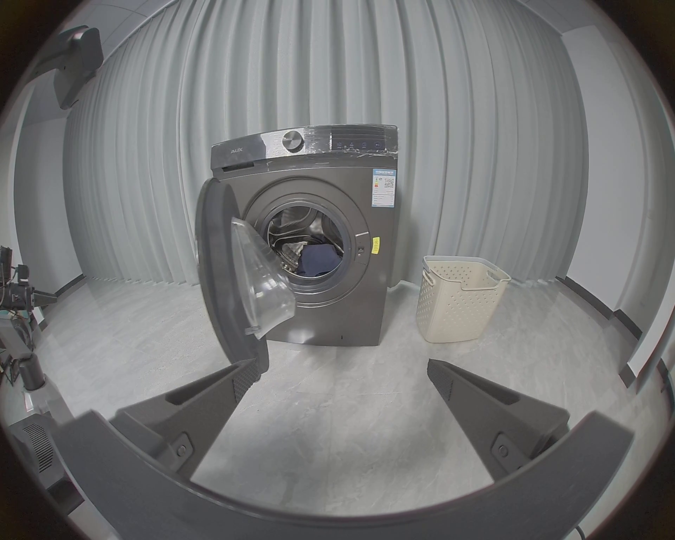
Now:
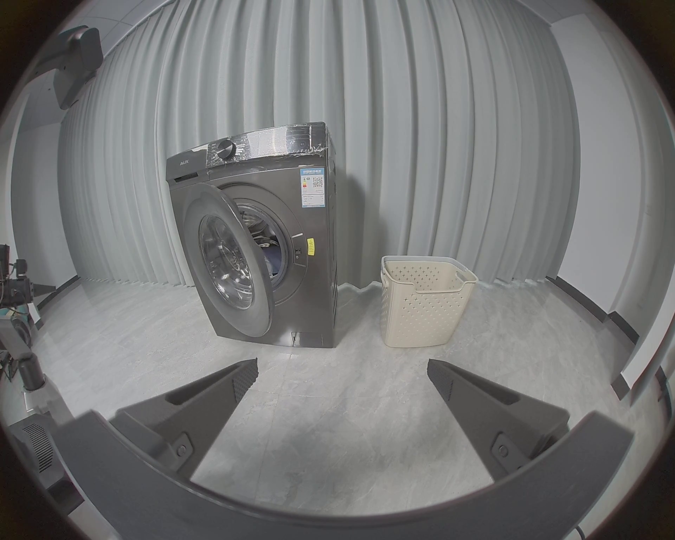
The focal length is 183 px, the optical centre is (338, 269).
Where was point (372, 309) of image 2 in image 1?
[405, 307]
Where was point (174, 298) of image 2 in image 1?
[195, 298]
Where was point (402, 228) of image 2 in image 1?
[432, 230]
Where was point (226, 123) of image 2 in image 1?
[260, 118]
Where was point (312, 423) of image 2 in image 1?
[373, 420]
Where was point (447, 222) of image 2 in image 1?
[472, 224]
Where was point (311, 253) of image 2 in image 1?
[375, 252]
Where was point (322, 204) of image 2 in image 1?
[391, 204]
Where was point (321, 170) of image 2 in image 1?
[393, 172]
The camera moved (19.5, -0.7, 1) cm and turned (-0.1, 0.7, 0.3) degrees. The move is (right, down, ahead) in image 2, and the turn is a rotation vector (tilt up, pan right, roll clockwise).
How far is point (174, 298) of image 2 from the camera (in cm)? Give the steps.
In image 1: (195, 298)
Lens distortion: too large to triangulate
Depth ≈ 110.6 cm
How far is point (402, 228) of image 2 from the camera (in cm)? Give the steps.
In image 1: (432, 230)
Lens distortion: too large to triangulate
Depth ≈ 107.7 cm
